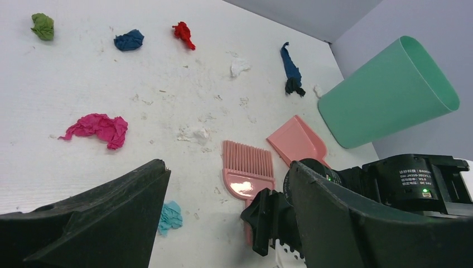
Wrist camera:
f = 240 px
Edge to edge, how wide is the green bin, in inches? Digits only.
7.3
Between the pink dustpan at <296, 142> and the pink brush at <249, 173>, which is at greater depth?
pink dustpan
